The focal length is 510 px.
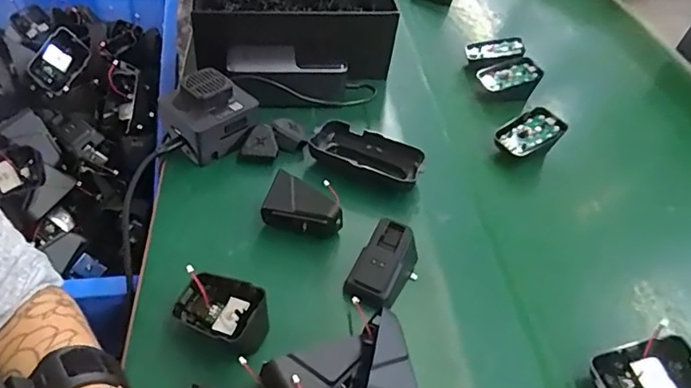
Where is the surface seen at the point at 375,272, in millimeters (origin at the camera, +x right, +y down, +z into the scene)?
(22, 62, 404)

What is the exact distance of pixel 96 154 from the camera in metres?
0.566

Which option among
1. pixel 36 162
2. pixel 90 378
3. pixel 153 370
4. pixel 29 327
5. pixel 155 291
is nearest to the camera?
pixel 90 378

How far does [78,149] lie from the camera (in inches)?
20.67

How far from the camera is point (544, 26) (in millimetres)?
1058

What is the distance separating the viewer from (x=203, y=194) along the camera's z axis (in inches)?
18.82

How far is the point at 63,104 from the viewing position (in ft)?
1.855

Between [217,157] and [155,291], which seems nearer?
[155,291]

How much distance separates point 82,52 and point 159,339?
1.275 feet

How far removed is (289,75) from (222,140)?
0.378 ft

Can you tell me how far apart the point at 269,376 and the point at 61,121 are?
15.90 inches

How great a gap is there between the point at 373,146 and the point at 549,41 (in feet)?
2.372

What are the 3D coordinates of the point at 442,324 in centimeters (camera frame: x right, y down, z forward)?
(8.0, 11.0, 43.4)

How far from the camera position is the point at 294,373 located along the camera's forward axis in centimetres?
31.6

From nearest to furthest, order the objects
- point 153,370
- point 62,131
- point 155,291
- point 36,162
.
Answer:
1. point 153,370
2. point 155,291
3. point 36,162
4. point 62,131

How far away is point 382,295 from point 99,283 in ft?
0.797

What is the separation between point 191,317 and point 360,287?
0.429ft

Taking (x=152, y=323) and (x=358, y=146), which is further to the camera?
(x=358, y=146)

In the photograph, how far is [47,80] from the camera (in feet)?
1.854

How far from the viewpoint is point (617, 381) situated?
382 millimetres

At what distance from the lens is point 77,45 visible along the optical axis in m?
0.575

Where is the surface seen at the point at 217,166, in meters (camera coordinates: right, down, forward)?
(-0.128, -0.027, 0.499)

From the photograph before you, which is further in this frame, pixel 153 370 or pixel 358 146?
pixel 358 146
